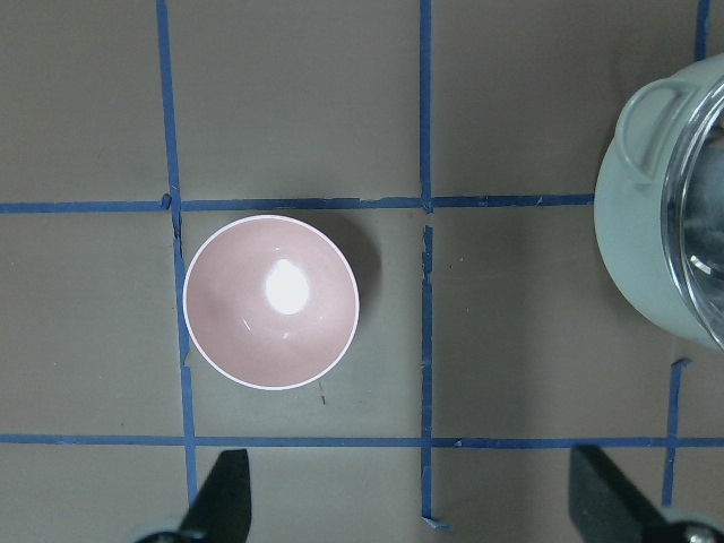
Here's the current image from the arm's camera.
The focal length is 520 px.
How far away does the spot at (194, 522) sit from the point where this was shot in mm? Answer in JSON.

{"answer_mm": 111}

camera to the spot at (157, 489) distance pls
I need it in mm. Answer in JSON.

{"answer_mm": 542}

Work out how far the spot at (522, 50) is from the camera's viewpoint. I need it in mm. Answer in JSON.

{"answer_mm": 466}

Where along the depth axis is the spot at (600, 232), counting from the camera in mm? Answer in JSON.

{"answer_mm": 451}

